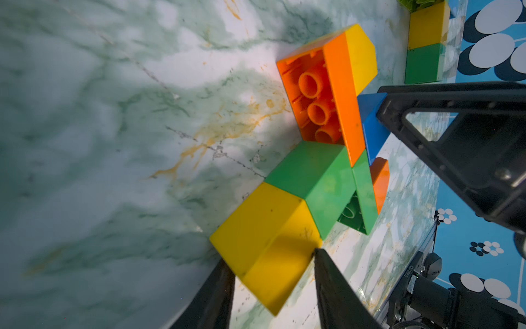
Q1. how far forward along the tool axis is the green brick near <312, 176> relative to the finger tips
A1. 0.6 inches

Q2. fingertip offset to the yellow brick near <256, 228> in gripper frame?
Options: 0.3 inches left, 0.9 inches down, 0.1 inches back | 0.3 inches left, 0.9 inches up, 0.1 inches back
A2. 0.3 inches left, 0.9 inches up, 0.1 inches back

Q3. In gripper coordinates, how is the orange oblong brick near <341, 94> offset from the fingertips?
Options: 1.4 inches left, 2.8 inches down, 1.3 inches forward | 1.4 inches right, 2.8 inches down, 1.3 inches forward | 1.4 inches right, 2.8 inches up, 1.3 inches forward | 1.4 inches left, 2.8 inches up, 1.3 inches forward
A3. 1.4 inches right, 2.8 inches up, 1.3 inches forward

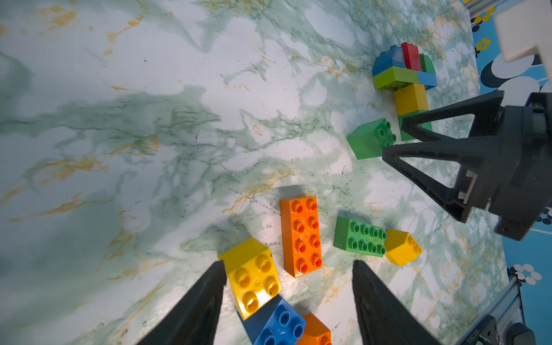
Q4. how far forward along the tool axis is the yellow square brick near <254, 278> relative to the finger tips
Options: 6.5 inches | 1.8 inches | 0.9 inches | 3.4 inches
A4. 0.9 inches

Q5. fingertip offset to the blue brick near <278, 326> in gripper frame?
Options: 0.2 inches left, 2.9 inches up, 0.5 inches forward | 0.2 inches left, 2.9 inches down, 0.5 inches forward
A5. 0.2 inches left, 2.9 inches down, 0.5 inches forward

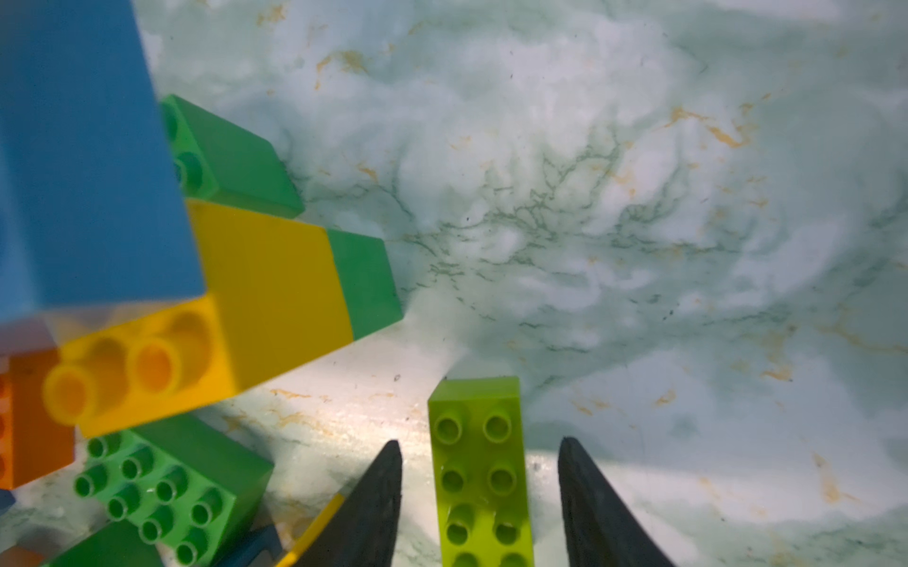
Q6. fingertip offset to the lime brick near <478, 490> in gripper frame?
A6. 0.1 inches right, 0.1 inches down, 0.3 inches back

